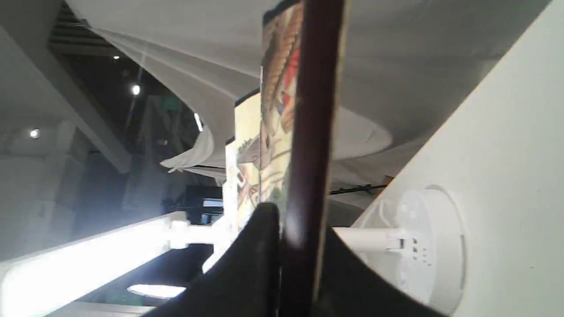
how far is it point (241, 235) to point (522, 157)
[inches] Roughly 12.5 inches in a straight line.
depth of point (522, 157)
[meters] It's about 0.333 meters away.
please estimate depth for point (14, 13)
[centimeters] 318.0 centimeters, roughly.
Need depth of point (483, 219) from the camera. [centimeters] About 39.0 centimeters.
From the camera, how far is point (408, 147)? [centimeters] It's 227.7 centimeters away.
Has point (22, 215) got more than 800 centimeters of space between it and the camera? nope
